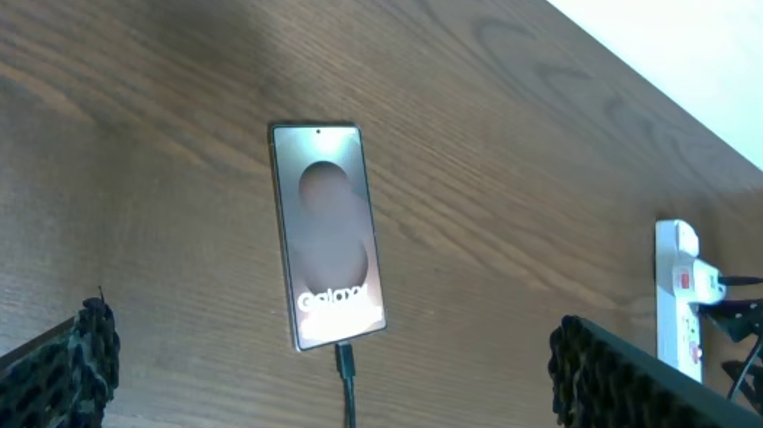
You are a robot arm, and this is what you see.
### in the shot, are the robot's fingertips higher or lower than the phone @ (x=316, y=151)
In the shot, the robot's fingertips appear lower than the phone @ (x=316, y=151).

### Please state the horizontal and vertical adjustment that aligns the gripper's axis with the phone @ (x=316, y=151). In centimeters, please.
Shift 2.1 centimeters to the left and 6.9 centimeters down.

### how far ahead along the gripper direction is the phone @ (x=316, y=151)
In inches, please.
Looks like 10.3 inches.

